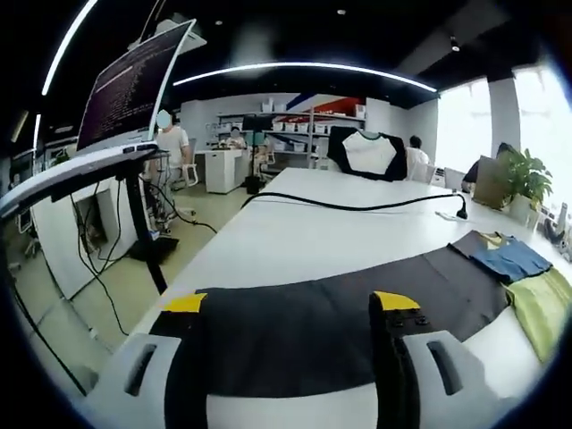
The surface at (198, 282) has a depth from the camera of 139 mm.
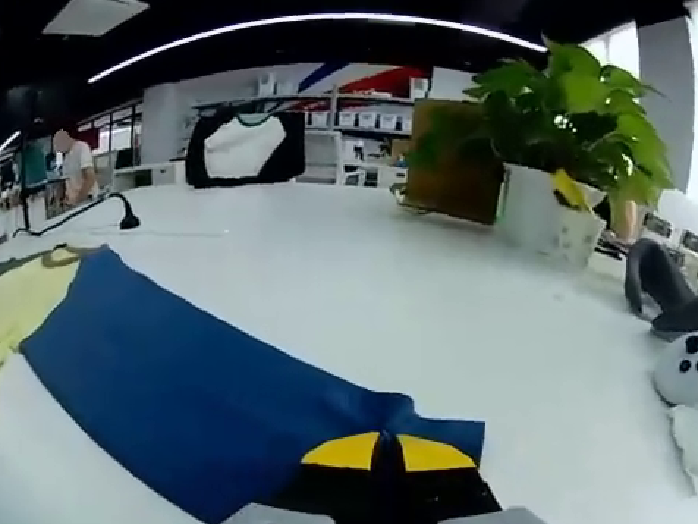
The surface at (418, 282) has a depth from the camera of 277 mm.
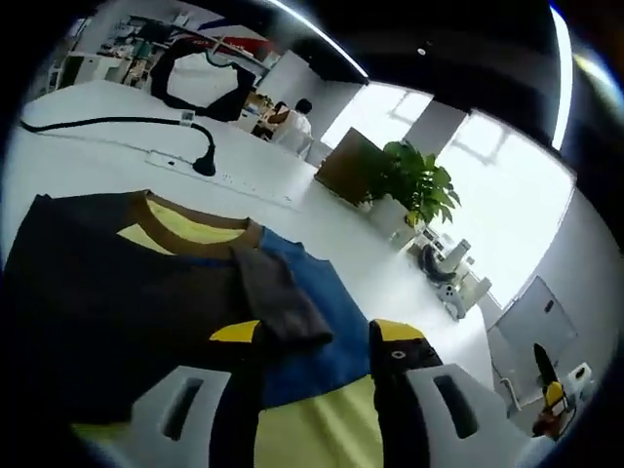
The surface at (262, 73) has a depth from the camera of 3473 mm.
